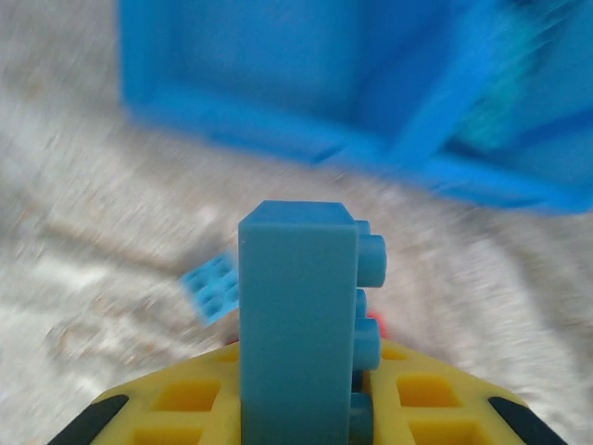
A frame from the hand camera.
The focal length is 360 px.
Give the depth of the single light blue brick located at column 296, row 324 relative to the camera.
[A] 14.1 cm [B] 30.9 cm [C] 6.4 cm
C

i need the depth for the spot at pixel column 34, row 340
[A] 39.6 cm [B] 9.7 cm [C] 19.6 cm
C

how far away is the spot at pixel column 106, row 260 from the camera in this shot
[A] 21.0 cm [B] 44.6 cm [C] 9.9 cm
A

